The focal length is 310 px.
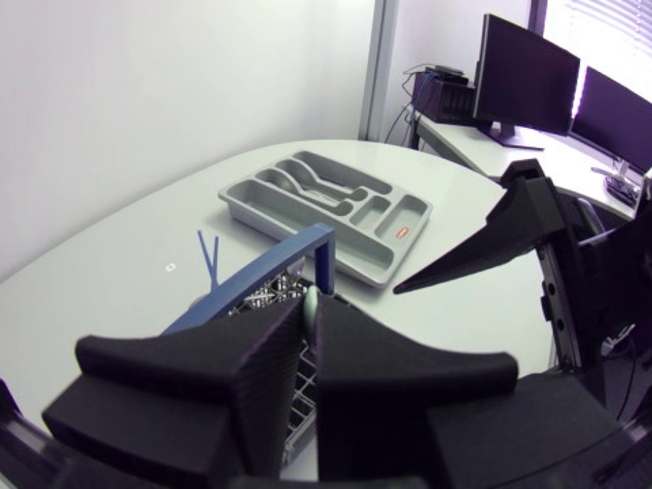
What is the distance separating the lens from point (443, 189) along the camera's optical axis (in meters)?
0.76

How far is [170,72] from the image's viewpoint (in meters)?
0.56

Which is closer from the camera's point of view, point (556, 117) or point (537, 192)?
point (537, 192)

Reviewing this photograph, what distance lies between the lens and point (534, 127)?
111.8cm

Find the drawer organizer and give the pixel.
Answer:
(328, 204)

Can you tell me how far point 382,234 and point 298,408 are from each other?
0.41 m

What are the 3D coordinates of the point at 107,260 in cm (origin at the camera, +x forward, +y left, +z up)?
(47.3, 40.8, -3.7)

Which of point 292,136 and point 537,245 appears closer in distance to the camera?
point 537,245

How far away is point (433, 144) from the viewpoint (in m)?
1.23

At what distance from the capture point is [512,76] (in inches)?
37.75

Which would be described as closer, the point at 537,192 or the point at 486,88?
the point at 537,192

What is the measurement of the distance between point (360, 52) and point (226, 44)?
26.77 inches

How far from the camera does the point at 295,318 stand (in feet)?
0.32

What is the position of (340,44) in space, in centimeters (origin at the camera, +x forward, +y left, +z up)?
(98.1, -5.4, 75.0)

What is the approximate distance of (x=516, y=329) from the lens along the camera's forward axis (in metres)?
0.42

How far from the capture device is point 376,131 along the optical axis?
99.1 centimetres

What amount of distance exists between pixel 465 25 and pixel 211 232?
2.02 metres

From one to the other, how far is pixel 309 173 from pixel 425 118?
88.2 centimetres
